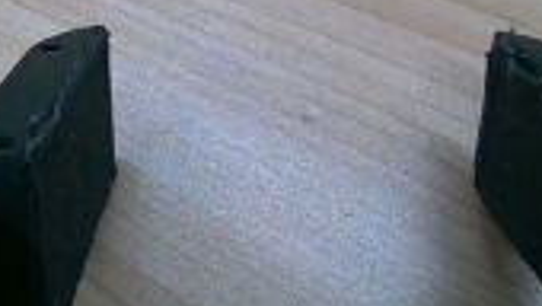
Q1. Is the point at column 11, row 186 further away from the camera than the point at column 227, row 148? (yes/no)
A1. no

Q2. Which is further into the scene, the point at column 240, row 125 or the point at column 46, row 167?
A2. the point at column 240, row 125

Q3. Along the camera's depth axis, how much farther is the point at column 380, row 103 than the point at column 492, row 68? A rough figure will do. Don't use digits.
A3. three centimetres

